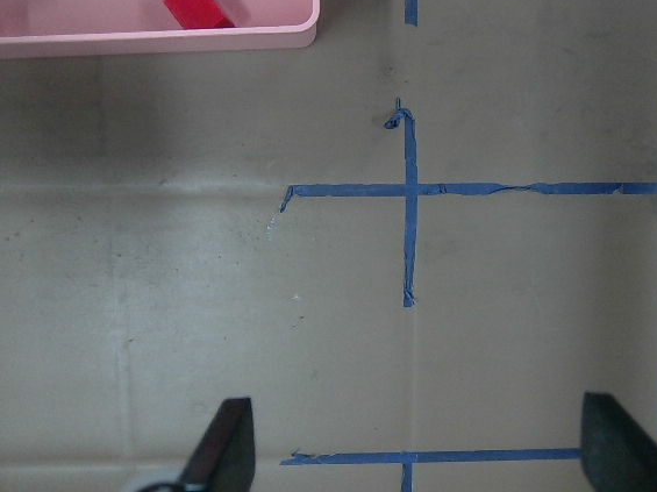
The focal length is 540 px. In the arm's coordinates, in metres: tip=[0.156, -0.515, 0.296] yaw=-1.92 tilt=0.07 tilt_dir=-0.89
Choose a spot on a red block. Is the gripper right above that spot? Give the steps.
Red block: at (190, 2)
Where the gripper would land: (377, 263)
Offset right in the image ≈ -0.135 m
Offset up in the image ≈ 0.205 m
Image right, in the arm's axes = (cos(yaw), sin(yaw)) = (cos(-1.92), sin(-1.92)) = (-0.342, -0.940)
Image up, in the arm's axes = (-sin(yaw), cos(yaw)) = (0.940, -0.342)
Move = offset right × image right + offset up × image up = -0.135 × (-0.342, -0.940) + 0.205 × (0.940, -0.342) = (0.239, 0.057) m
Target = tip + move = (0.156, -0.515) + (0.239, 0.057) = (0.395, -0.458) m
Length of the move = √(0.239² + 0.057²) = 0.246 m
Lined up (within 0.02 m)? 0.246 ≥ 0.02, so no
